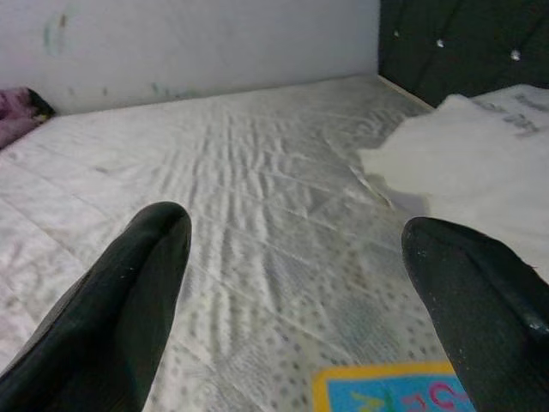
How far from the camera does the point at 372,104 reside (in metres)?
1.026

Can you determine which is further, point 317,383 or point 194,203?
point 194,203

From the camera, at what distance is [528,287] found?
0.064 meters

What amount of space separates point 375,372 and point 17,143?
1233 mm

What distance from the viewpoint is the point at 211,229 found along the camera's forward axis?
0.592 m

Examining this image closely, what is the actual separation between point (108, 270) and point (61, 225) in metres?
0.700

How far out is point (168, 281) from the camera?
8.6 centimetres

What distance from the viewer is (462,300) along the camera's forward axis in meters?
0.076

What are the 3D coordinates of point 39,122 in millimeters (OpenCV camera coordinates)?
(-841, -290, 1221)

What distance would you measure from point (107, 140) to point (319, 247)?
0.795 m

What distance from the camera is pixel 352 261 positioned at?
1.630 ft

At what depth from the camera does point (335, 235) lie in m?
0.548

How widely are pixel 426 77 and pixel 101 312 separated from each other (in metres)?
1.069

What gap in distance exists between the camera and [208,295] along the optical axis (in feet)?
1.532

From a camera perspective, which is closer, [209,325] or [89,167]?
[209,325]

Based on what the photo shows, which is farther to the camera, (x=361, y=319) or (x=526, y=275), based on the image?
(x=361, y=319)

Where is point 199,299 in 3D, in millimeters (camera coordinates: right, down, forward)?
(-104, 126, 464)
